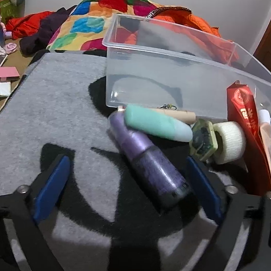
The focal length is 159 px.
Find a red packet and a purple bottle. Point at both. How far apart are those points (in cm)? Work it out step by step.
Red packet: at (249, 128), depth ≈ 11.1 cm
Purple bottle: at (148, 161), depth ≈ 10.6 cm
Difference in the image plane ≈ 9.6 cm
Depth difference = 11.1 - 10.6 = 0.5 cm
Total distance = sqrt(difference in the image plane^2 + depth difference^2) = sqrt(9.6^2 + 0.5^2) = 9.6 cm
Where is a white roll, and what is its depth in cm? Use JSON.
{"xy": [231, 141], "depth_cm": 11.5}
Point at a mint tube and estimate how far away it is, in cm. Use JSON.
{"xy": [156, 125], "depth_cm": 12.4}
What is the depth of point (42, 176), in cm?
7.9
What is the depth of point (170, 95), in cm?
15.9
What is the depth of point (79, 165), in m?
0.116
